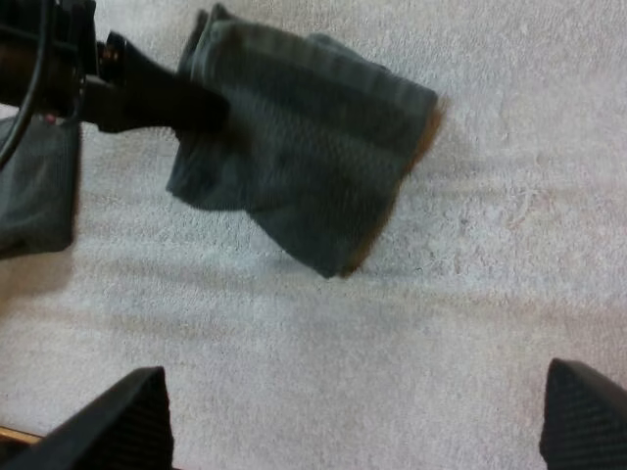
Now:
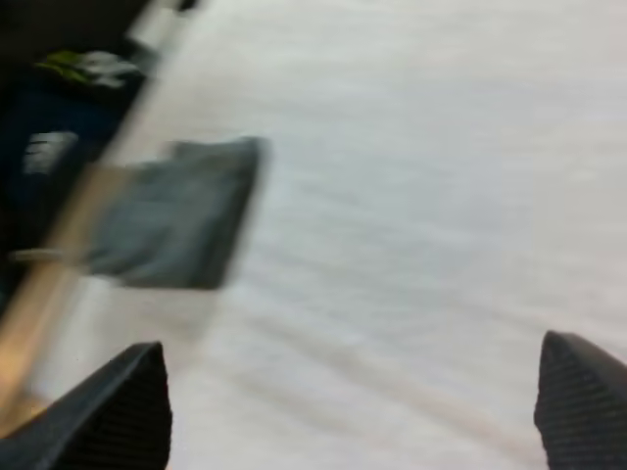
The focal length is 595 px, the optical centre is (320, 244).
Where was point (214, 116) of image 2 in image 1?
hidden
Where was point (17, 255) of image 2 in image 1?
out of view
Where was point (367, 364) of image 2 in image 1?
[211, 262]
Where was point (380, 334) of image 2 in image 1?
[217, 232]
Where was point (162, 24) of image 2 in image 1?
out of view
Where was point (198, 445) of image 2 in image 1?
[69, 386]
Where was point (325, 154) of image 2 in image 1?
hidden
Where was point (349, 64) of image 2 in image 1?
out of view
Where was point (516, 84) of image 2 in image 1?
out of view
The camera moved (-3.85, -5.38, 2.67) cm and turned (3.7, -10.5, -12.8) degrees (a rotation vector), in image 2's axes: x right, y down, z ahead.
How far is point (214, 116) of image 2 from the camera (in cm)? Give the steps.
Match in image 1: hidden, so can't triangulate
Estimated depth ≈ 67.4 cm
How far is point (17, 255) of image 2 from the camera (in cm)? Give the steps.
Match in image 1: out of view, so can't triangulate
Estimated depth ≈ 73.7 cm
